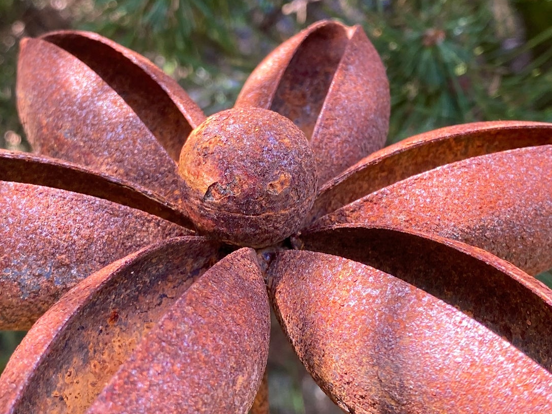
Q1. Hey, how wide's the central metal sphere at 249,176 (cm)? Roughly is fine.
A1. around 4 centimetres

